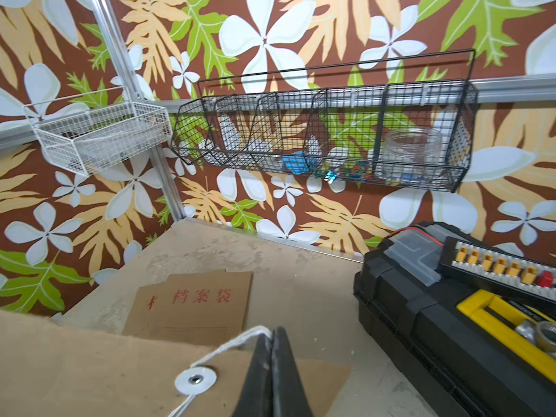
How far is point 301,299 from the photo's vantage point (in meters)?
0.559

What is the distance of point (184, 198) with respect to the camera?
0.910m

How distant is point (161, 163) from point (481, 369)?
0.920 m

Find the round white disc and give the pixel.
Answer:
(196,379)

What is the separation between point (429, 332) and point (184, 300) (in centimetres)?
51.5

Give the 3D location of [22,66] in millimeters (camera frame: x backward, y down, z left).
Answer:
(-499, -295, 571)

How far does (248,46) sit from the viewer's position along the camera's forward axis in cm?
51.4

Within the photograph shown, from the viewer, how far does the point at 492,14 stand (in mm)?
352

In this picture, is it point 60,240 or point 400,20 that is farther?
point 60,240

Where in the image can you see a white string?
(226, 348)

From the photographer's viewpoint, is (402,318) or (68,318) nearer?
(402,318)

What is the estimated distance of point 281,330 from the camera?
0.290ft

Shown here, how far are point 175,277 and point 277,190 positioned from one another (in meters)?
0.370

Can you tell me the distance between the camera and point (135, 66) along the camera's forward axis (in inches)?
26.82

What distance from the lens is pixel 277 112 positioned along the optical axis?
22.06 inches

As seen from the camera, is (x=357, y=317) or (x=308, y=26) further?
(x=357, y=317)

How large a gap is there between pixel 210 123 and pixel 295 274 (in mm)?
455

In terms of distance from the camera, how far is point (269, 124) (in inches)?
23.20

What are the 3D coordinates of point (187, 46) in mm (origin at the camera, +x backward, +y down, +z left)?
(-576, -378, 227)
